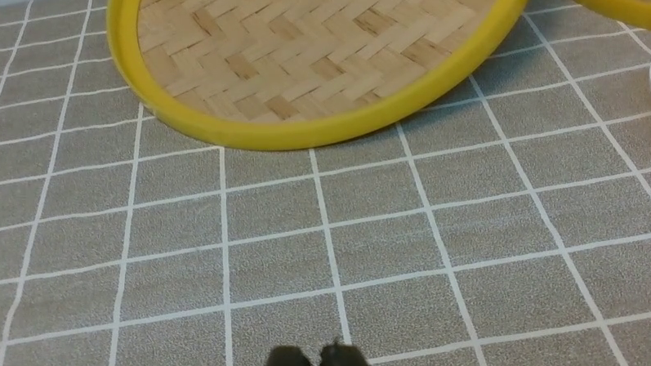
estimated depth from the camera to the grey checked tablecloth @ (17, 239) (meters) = 0.36
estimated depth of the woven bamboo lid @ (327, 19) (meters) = 0.45
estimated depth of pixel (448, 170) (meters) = 0.36
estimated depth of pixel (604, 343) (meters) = 0.27
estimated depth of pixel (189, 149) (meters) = 0.40
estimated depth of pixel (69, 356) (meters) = 0.30
